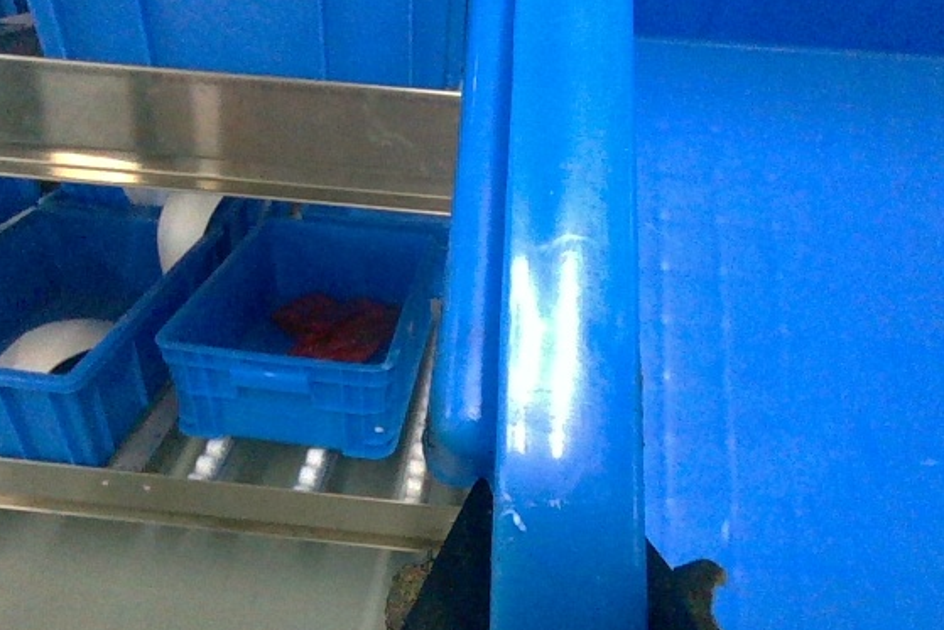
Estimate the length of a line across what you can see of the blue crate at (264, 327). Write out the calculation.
Real size ≈ 32.1 cm
Edges: (175, 316), (423, 348)
Apparent size = √((423 - 175)² + (348 - 316)²) = 250 px
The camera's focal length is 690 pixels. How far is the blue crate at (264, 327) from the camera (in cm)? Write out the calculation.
Distance = focal length · real size / apparent size = 690 · 32.1 / 250 = 88.6 cm
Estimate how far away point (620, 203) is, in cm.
8.0
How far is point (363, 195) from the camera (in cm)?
53.1
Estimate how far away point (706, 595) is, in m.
0.071
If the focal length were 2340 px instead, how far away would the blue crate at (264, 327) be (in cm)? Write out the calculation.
Distance = focal length · real size / apparent size = 2340 · 32.1 / 250 = 300.5 cm
